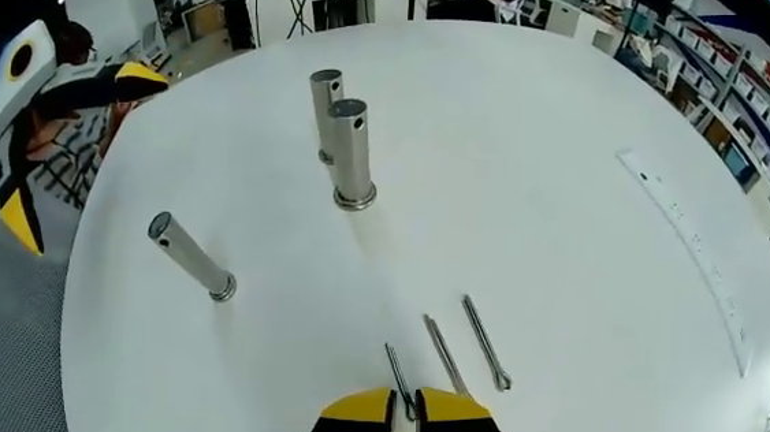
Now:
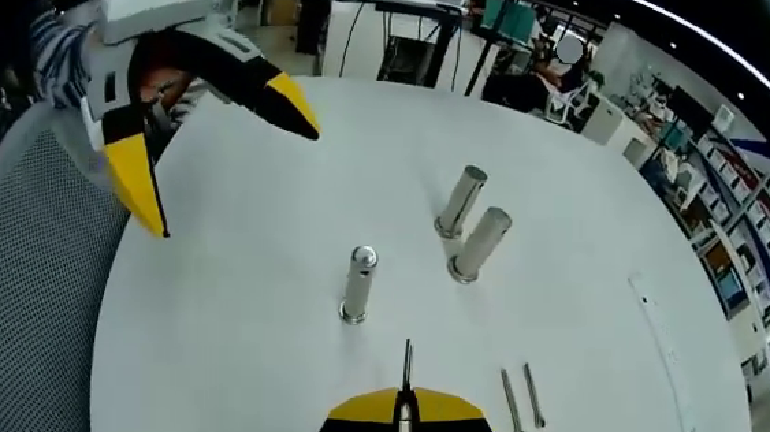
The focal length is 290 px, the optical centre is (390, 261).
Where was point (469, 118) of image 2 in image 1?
[382, 40]
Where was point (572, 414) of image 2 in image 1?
[570, 358]
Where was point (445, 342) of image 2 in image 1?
[346, 297]
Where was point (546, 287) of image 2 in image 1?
[496, 188]
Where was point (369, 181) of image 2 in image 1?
[256, 141]
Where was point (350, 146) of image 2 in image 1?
[240, 116]
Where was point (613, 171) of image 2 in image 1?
[573, 54]
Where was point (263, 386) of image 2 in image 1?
[169, 393]
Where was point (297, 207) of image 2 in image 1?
[185, 198]
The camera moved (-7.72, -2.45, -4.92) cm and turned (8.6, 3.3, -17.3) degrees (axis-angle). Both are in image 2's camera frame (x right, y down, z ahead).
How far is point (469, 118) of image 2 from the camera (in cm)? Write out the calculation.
In image 1: (382, 40)
Lens distortion: too large to triangulate
Depth by eye ≈ 43.5 cm
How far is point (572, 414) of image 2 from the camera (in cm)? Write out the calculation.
In image 1: (570, 358)
Lens distortion: too large to triangulate
Depth by eye ≈ 17.4 cm
